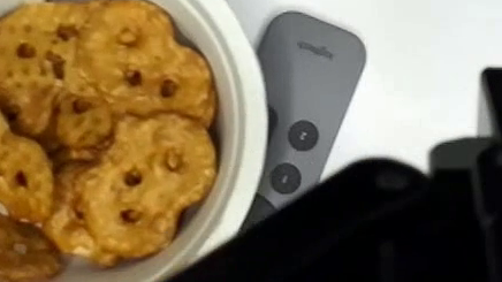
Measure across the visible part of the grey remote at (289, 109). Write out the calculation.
Real span ≈ 7.9 cm
Endpoints: (257, 191), (325, 20)
Apparent span = √((325 − 257)² + (191 − 20)²) = 184 px
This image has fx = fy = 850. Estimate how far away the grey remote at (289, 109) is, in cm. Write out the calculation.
Depth = focal length × real span / apparent span = 850 × 7.9 / 184 = 36.5 cm
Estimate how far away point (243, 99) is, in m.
0.31
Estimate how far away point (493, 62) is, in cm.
37.7
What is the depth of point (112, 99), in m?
0.33
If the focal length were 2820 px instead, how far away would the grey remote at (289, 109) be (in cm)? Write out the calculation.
Depth = focal length × real span / apparent span = 2820 × 7.9 / 184 = 121.1 cm
